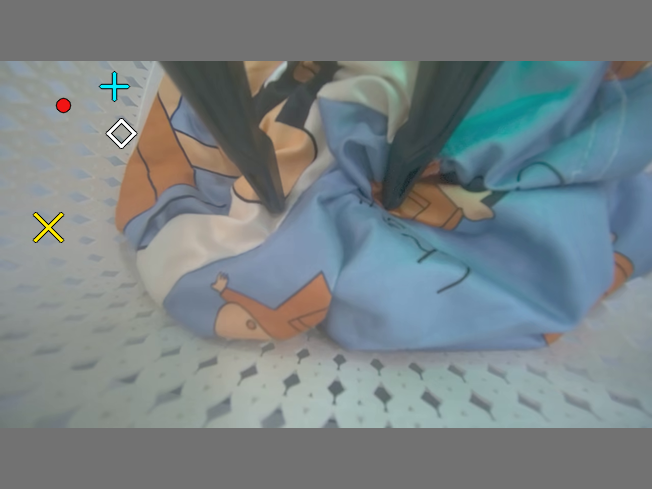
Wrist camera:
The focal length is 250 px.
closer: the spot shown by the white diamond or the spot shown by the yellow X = The spot shown by the yellow X.
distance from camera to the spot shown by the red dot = 95 mm.
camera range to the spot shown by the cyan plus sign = 116 mm.
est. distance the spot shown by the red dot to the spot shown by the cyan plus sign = 29 mm.
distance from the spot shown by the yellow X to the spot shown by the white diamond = 60 mm.
